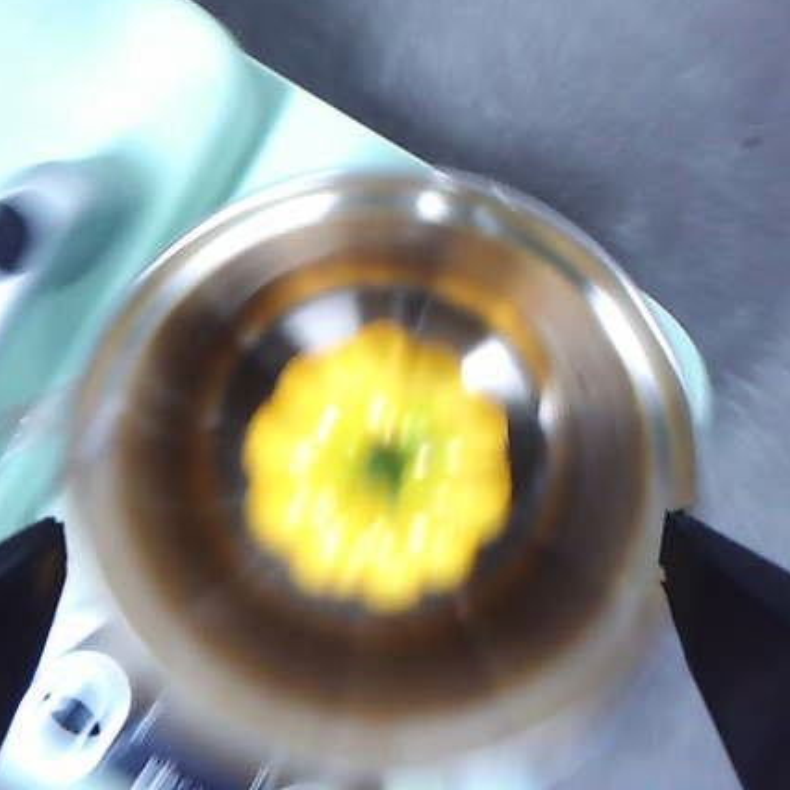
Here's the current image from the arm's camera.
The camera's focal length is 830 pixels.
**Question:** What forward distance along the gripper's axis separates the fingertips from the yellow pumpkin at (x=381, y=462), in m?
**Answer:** 0.100 m

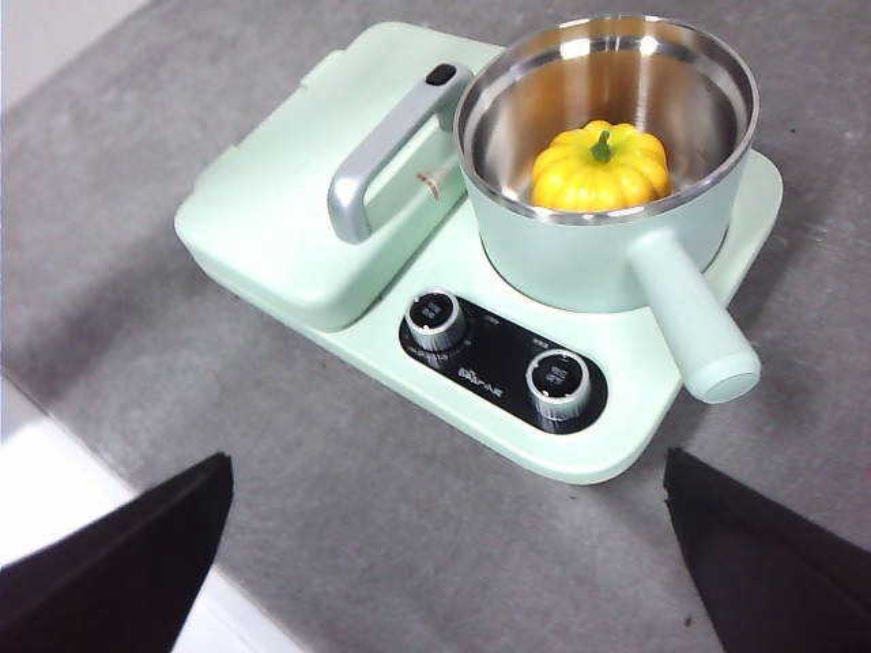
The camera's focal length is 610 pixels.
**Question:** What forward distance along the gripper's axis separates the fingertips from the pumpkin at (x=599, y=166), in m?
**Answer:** 0.255 m

